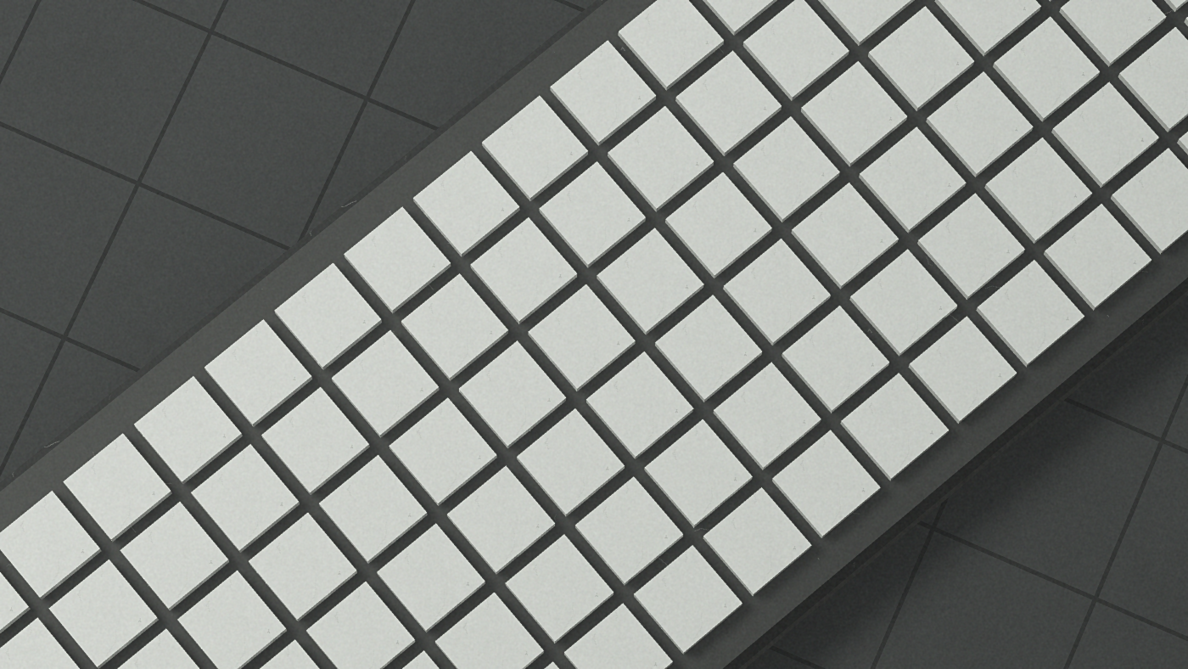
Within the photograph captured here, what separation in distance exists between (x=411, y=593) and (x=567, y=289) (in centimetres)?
7.3

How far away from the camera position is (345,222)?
36.87 inches

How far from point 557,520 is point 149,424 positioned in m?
0.088

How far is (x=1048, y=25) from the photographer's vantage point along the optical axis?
0.943 m

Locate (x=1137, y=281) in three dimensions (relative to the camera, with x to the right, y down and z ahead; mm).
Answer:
(115, -11, 934)

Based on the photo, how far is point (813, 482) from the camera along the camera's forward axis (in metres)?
0.922

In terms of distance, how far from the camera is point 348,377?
0.926 meters

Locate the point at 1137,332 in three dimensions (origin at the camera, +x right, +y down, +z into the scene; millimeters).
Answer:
(115, 0, 934)

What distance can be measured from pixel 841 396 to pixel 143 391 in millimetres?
147

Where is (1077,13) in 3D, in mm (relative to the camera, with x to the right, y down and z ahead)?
(104, -69, 944)

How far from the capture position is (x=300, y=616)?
3.004 feet

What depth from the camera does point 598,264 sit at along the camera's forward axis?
0.935 metres

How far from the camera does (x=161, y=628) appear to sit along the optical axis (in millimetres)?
918

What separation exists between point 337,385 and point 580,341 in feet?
0.171

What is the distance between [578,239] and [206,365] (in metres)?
0.083

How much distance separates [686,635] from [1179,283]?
0.424ft

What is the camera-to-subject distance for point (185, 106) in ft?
3.138

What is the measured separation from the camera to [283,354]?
0.927 meters
